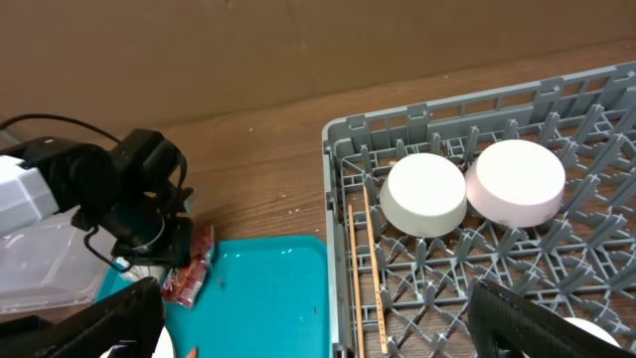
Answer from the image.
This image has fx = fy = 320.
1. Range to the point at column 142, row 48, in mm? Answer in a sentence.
The distance between the lens and the point at column 142, row 48 is 628 mm.
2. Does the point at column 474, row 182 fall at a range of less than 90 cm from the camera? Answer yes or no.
Yes
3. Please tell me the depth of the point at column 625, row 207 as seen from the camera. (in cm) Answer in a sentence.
The estimated depth of the point at column 625, row 207 from the camera is 41.5 cm.
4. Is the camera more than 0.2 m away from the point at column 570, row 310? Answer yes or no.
Yes
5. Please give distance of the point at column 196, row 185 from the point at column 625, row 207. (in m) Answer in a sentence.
The point at column 625, row 207 lies at a distance from the point at column 196, row 185 of about 0.692 m.
